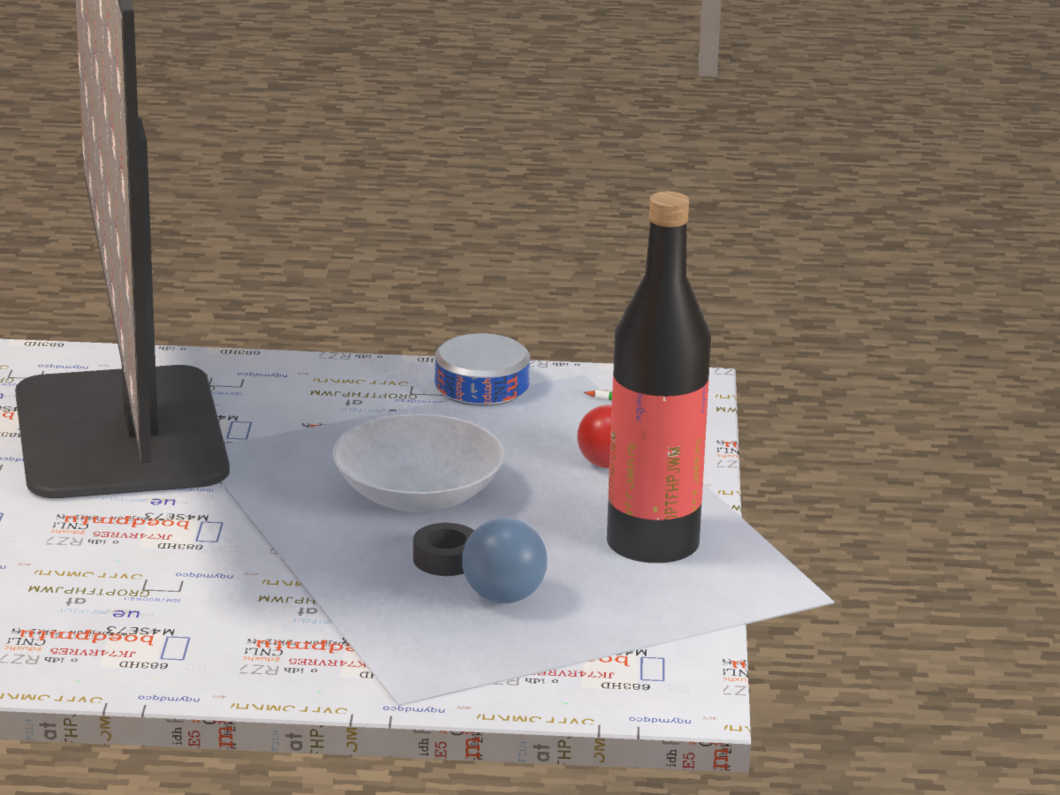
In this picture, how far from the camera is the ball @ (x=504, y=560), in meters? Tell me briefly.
Maybe 2.24 m.
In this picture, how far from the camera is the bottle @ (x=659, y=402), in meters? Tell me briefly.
Maybe 2.28 m.
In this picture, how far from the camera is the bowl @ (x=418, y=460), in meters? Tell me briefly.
Maybe 2.48 m.
